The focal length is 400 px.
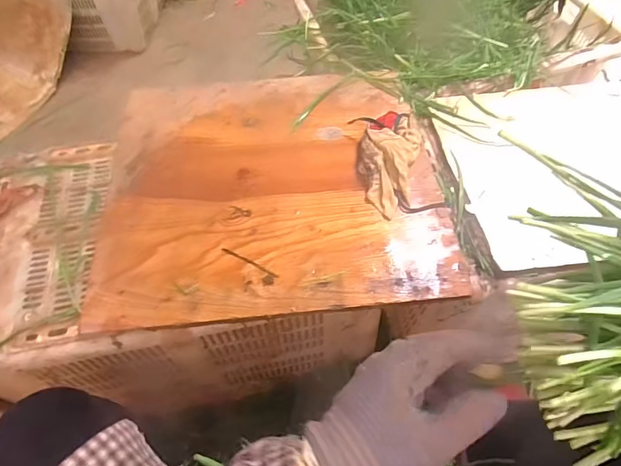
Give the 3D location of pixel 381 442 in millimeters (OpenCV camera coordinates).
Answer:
(39, 115, 222)

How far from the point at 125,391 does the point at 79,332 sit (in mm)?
186

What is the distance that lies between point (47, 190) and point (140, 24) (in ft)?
3.38

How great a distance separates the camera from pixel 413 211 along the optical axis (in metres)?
0.60

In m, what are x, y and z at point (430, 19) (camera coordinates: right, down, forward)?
(0.294, -0.522, 0.989)

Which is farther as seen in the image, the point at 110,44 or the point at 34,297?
the point at 110,44

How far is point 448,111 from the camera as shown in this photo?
743mm

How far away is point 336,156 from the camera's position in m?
0.67

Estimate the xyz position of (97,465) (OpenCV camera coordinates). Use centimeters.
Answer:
(-19.5, 21.3, 37.1)

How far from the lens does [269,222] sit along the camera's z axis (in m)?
0.60

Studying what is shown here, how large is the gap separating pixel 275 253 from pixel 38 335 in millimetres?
325

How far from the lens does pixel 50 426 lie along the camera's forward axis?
15.26 inches

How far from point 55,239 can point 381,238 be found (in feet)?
1.59

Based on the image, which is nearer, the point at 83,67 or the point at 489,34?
the point at 489,34

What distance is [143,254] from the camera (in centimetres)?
56.7

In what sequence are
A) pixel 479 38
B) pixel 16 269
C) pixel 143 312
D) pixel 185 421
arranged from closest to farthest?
pixel 143 312 < pixel 16 269 < pixel 185 421 < pixel 479 38

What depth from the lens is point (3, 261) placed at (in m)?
0.59

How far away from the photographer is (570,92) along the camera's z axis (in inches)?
30.24

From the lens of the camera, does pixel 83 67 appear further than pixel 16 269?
Yes

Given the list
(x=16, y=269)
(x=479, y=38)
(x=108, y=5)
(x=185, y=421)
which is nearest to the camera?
(x=16, y=269)

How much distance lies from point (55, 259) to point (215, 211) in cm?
24.2

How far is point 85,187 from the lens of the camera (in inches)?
26.22

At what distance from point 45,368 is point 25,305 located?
3.56 inches
